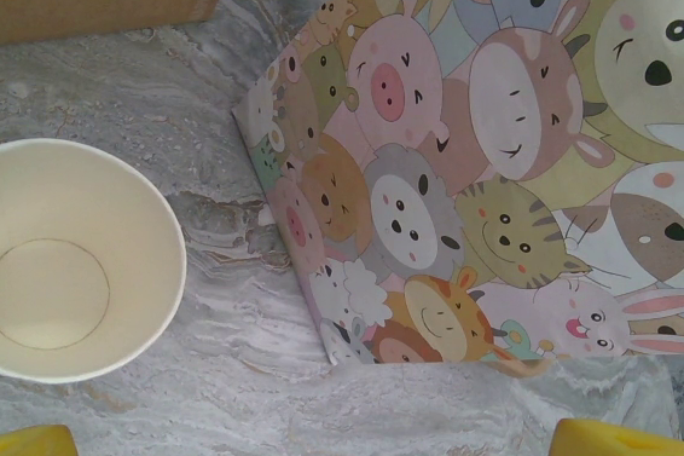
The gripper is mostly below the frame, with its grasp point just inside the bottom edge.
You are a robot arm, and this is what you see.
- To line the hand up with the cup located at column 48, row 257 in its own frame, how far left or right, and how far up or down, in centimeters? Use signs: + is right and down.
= -14.3, 3.3
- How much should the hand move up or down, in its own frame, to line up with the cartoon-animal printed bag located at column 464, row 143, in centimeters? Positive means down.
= -3.6
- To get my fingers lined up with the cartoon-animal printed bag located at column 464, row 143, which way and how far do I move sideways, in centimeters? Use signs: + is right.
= 6.3
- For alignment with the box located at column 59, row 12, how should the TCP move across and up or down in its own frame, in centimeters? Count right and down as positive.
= -14.6, -8.9
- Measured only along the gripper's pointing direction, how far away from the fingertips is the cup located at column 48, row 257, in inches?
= 6.6
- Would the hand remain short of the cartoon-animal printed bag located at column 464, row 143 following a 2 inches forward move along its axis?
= yes
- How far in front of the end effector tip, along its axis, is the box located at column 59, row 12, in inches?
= 9.5
